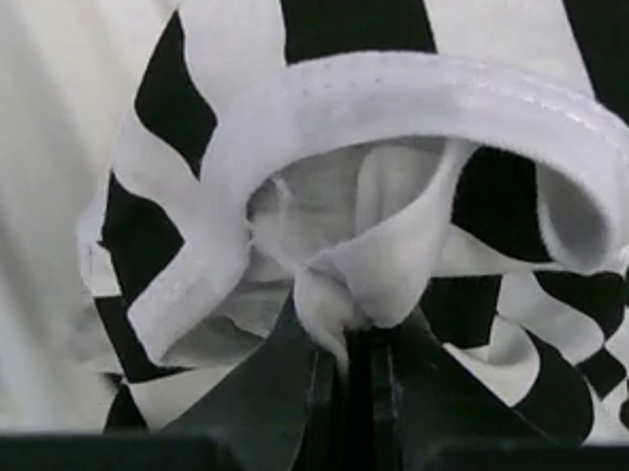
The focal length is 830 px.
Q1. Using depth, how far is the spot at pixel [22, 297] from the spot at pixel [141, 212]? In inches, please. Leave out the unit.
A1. 10.7

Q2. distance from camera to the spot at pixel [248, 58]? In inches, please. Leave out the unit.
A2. 5.4

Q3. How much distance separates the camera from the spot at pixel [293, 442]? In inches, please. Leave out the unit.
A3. 3.0

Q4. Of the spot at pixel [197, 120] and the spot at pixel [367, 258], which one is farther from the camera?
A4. spot at pixel [197, 120]

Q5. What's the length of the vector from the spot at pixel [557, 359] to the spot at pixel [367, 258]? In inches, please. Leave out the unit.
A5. 2.8

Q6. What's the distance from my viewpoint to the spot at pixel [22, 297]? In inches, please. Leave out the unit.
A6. 16.0

